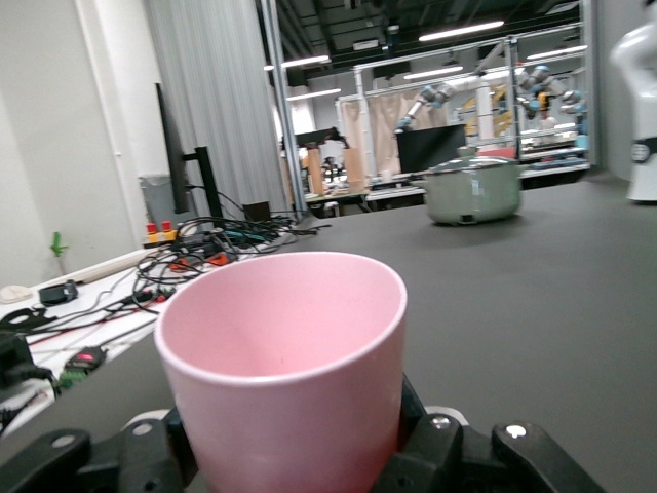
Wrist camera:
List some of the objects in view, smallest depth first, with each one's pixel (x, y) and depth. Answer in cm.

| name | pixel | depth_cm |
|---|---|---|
| black cable bundle | [182, 261] | 109.7 |
| black computer monitor | [177, 163] | 113.6 |

